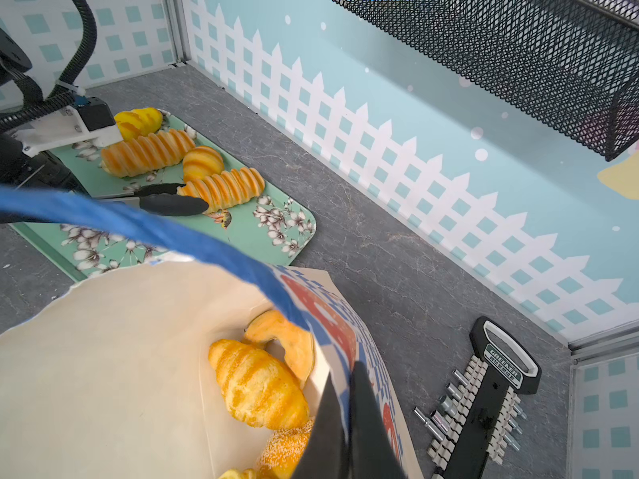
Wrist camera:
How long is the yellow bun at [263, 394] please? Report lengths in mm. About 93 millimetres, I think.
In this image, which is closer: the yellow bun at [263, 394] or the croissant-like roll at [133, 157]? The yellow bun is the nearer one.
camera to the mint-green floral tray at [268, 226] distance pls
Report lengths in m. Its depth is about 0.50 metres.
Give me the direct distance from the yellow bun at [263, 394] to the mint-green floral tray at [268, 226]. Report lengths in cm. Approximately 29 centimetres.
